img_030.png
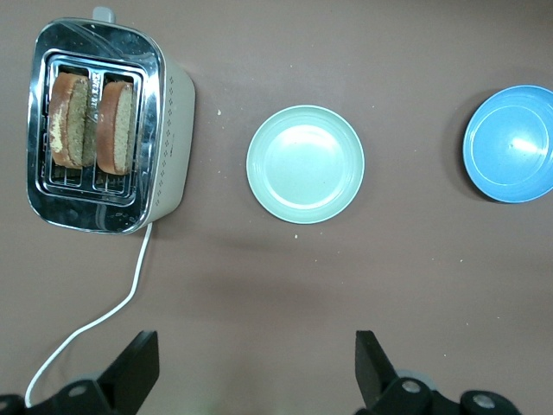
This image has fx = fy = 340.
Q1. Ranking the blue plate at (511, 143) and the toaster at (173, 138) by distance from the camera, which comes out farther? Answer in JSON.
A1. {"answer": "blue plate"}

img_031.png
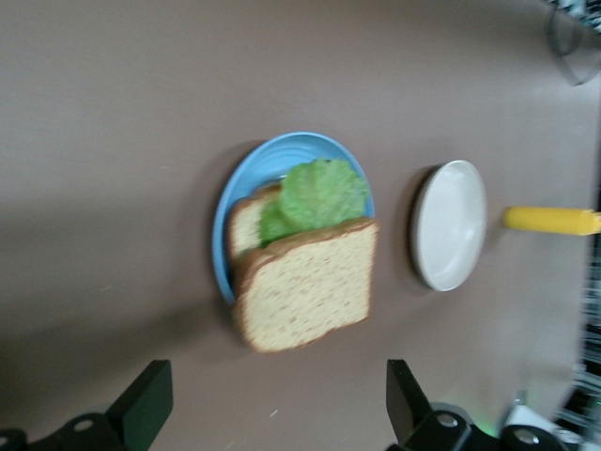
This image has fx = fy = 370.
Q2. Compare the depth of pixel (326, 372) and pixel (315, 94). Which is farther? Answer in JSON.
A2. {"answer": "pixel (326, 372)"}

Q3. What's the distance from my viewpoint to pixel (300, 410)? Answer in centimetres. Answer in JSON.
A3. {"answer_cm": 42.1}

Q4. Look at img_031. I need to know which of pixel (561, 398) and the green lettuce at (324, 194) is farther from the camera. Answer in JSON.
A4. {"answer": "pixel (561, 398)"}

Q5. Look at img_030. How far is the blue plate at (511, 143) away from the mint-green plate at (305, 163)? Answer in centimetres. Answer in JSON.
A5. {"answer_cm": 36.4}

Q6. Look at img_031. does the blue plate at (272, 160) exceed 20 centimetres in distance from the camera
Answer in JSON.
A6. {"answer": true}

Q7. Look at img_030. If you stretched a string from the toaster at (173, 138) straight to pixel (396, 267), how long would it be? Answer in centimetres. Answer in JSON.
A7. {"answer_cm": 44.8}

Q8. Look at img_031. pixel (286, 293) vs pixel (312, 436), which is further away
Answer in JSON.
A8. {"answer": "pixel (312, 436)"}

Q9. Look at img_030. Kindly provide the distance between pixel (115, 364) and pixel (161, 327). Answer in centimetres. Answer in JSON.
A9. {"answer_cm": 55.9}

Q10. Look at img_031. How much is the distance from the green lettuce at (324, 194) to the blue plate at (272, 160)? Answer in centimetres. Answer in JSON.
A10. {"answer_cm": 5.9}

